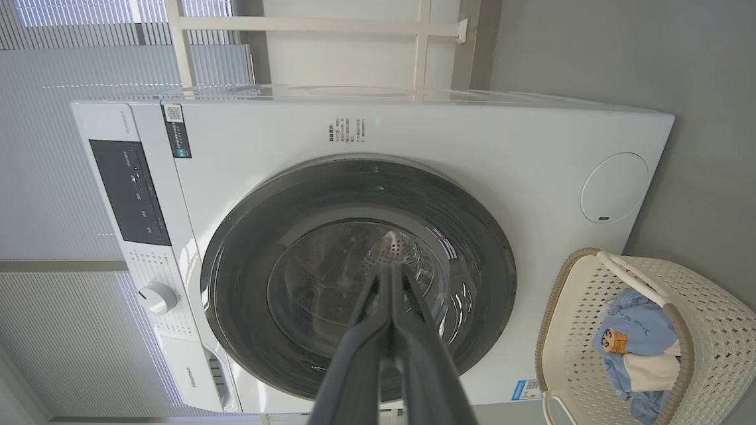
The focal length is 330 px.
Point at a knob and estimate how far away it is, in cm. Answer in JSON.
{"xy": [158, 299], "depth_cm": 49.3}
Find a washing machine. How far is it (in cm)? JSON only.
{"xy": [279, 186], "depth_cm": 37.8}
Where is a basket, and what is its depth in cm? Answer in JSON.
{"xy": [718, 327], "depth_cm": 32.3}
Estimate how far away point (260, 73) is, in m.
1.167
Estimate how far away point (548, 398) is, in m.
0.530
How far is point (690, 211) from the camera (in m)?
0.425
